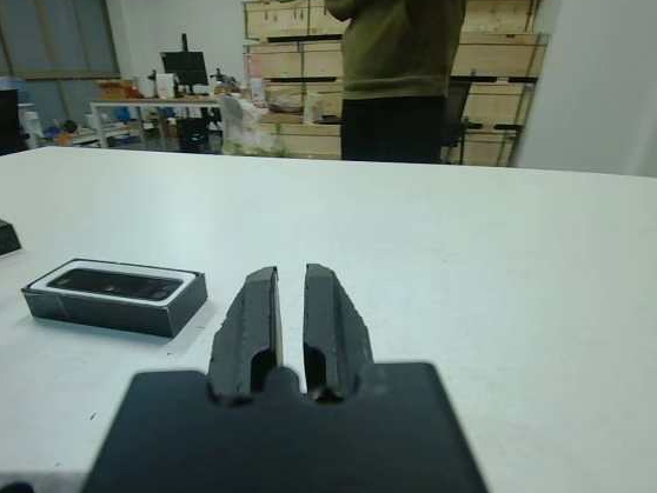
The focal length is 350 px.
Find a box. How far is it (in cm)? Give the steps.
Pixel: (117, 298)
Opposite edges: (27, 284), (199, 307)
Span in the image = √((199 - 27)² + (307 - 284)²) = 174 px
Actual span ≈ 11.3 cm
Depth = focal length · actual span / span in the image = 350 · 11.3 / 174 = 22.7 cm
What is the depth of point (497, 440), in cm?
15.5
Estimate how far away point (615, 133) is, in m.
1.956
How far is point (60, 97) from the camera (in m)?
4.009
